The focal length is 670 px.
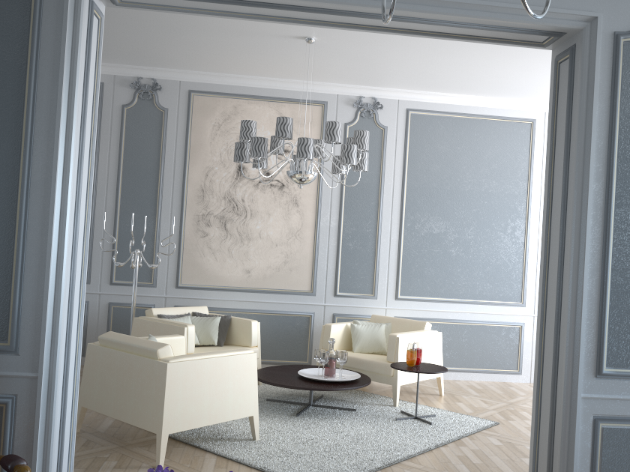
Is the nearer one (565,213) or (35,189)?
(35,189)

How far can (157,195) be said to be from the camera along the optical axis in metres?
6.18

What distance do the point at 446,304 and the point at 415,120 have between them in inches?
70.9

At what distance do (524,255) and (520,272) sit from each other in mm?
172

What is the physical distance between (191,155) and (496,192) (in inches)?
115

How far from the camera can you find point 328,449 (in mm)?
3941

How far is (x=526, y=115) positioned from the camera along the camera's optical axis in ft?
21.1

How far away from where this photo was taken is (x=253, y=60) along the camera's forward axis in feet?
18.5

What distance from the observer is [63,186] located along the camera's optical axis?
258 cm

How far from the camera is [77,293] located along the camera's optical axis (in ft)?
9.05

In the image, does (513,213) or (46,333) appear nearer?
(46,333)

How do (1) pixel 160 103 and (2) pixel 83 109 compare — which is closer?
(2) pixel 83 109

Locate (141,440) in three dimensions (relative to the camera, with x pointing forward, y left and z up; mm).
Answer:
(3973, 1022, -1210)

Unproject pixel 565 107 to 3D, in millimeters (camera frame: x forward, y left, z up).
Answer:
(2860, -1093, 562)

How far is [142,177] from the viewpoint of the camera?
6.18 metres

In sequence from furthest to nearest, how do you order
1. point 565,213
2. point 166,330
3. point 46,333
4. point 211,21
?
point 166,330 > point 211,21 > point 565,213 > point 46,333

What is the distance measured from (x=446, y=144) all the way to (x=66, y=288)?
4.52 meters

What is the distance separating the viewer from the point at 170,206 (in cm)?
620

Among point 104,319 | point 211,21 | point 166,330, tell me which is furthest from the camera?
point 104,319

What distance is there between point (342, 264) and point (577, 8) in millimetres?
3871

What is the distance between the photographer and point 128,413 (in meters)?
3.74

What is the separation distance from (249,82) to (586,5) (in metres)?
3.96

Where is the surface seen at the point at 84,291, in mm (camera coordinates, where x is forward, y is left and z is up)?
(2807, 957, -232)
